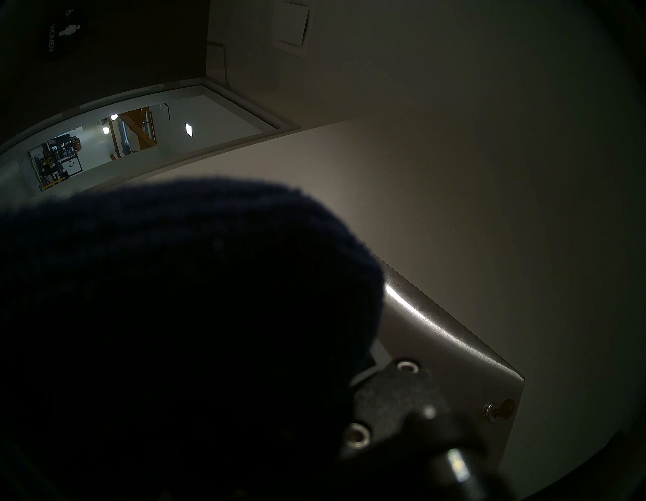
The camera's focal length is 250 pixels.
Identify whichever of the spot at (93, 133) and the spot at (514, 334) lies farther from the camera. -> spot at (93, 133)
Let me check the distance from the spot at (274, 175) to the spot at (93, 133). [centimeters] Leave out the unit. -> 424.3
Determine whether the spot at (395, 31) is positioned farther from the camera than the spot at (531, 187). True or false? -> true
